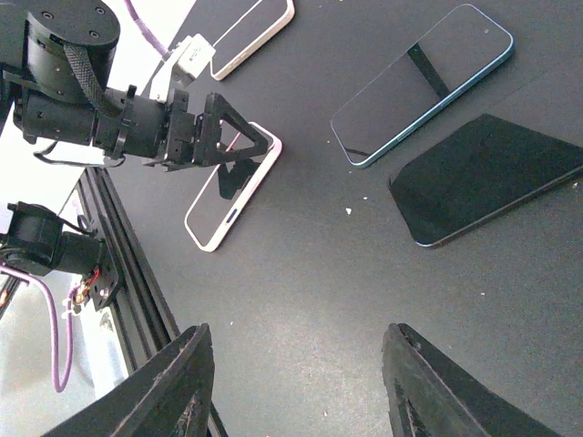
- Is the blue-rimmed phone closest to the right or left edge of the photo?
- right
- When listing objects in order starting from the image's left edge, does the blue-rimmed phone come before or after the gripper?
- after
